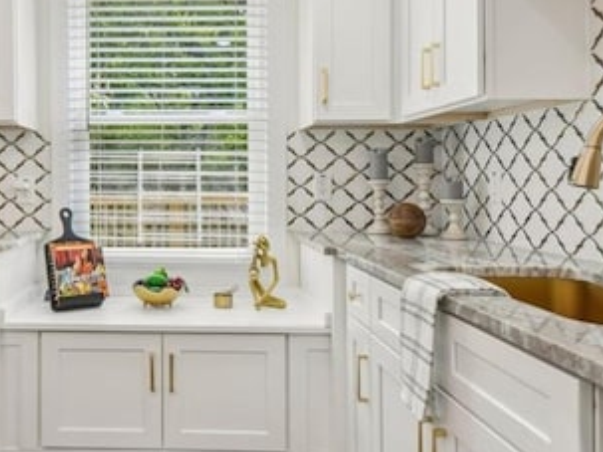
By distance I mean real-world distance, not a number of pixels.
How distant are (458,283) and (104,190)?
78.2 inches

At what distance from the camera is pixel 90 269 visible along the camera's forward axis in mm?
2565

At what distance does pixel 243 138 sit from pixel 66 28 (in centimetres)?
103

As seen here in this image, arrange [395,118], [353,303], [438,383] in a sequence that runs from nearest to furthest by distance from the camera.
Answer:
[438,383] → [353,303] → [395,118]

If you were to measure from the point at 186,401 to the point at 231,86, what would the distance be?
151 cm

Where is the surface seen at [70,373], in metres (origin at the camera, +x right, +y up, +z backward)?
(-0.92, -0.59, -2.33)

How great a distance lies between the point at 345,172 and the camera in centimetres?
305

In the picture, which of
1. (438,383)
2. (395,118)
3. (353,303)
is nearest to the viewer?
(438,383)

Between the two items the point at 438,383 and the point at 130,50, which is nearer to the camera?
the point at 438,383

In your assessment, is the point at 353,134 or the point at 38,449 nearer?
the point at 38,449

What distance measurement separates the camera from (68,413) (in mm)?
2335

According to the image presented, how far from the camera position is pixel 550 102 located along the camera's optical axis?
214 centimetres

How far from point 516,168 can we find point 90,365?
1775mm

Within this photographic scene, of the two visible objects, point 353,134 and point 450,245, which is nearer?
point 450,245

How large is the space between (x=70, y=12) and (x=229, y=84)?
0.87m

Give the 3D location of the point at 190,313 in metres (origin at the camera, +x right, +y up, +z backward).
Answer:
(-0.48, -0.37, -2.57)

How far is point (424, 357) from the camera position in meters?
1.49

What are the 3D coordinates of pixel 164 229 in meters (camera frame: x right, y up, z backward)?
(-0.69, -0.02, -2.98)

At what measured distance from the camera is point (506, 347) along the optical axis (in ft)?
3.96

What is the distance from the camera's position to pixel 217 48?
9.75ft

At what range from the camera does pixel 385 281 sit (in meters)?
1.90

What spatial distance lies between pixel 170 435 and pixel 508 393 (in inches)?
61.8

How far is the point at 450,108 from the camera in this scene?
2.27 meters
